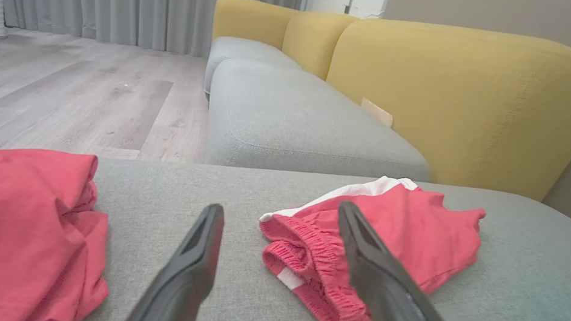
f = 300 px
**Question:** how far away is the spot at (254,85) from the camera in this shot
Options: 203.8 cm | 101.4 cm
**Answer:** 101.4 cm

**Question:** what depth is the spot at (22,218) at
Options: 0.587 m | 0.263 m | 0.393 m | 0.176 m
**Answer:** 0.176 m

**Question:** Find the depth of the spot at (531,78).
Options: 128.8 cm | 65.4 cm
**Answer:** 65.4 cm

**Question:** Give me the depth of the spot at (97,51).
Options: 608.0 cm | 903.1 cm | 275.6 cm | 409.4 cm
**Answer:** 275.6 cm

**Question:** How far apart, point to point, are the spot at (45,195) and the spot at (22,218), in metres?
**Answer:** 0.019 m

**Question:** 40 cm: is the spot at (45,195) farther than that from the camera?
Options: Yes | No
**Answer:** No

